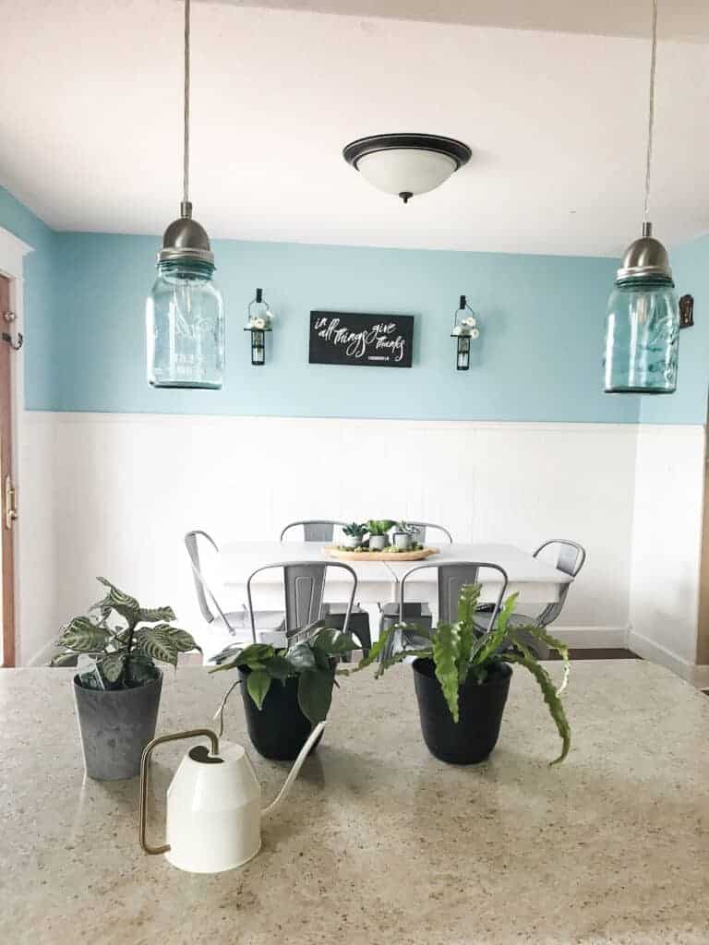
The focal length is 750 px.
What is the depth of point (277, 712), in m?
1.201
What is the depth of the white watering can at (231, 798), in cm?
93.0
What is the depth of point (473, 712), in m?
1.211
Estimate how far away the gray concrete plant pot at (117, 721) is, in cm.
114.0
